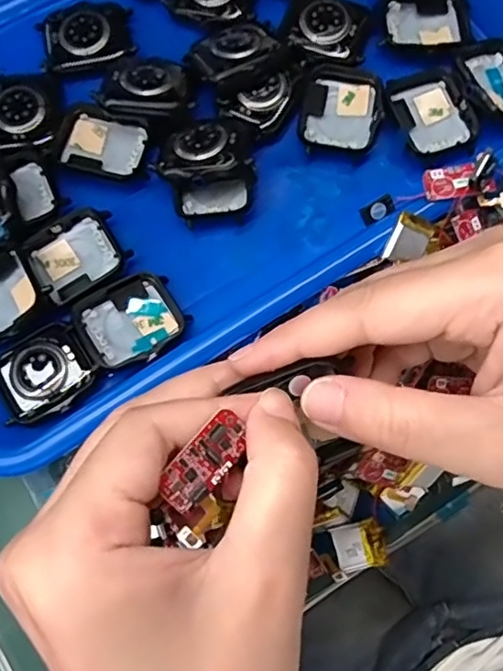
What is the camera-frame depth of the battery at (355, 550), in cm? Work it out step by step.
Edges: (335, 552), (383, 539)
Actual size across the view ~ 2.1 cm
Size in pixels = sqrt((383 - 335)**2 + (552 - 539)**2) = 50 px
Focal length ~ 580 px
Distance from the camera = focal length * actual size / size in pixels = 580 * 2.1 / 50 = 24.4 cm
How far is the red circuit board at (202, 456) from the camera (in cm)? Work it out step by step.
Edges: (242, 423), (164, 502)
Actual size across the view ~ 3.0 cm
Size in pixels = sqrt((242 - 164)**2 + (502 - 423)**2) = 111 px
Distance from the camera = focal length * actual size / size in pixels = 580 * 3.0 / 111 = 15.7 cm
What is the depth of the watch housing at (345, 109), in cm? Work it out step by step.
Edges: (340, 66), (340, 151)
Actual size across the view ~ 4.1 cm
Size in pixels = 151 - 66 = 85 px
Distance from the camera = focal length * actual size / size in pixels = 580 * 4.1 / 85 = 28.0 cm
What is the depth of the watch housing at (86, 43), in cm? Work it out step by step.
Edges: (40, 33), (130, 13)
Actual size across the view ~ 4.5 cm
Size in pixels = sqrt((130 - 40)**2 + (33 - 13)**2) = 92 px
Distance from the camera = focal length * actual size / size in pixels = 580 * 4.5 / 92 = 28.4 cm
